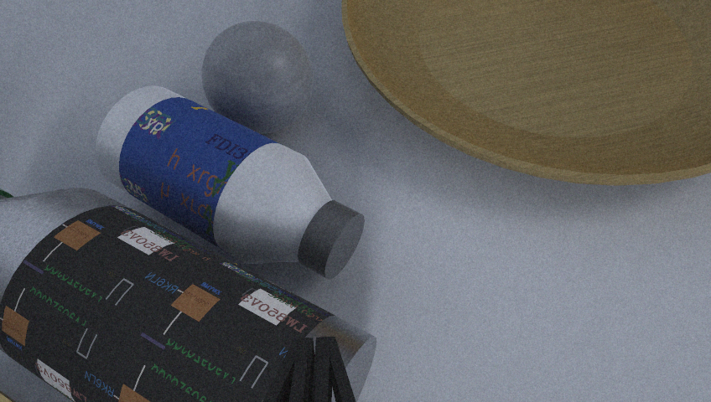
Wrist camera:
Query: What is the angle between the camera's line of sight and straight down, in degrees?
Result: 34
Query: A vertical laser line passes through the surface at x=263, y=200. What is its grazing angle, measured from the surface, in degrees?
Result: 53
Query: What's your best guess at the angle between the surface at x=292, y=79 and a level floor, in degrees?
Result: 63
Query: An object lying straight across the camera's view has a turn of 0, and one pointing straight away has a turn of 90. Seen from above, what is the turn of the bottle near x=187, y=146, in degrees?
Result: 32
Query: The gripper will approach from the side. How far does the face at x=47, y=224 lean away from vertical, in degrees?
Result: 76
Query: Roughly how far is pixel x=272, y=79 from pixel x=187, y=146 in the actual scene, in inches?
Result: 2.2
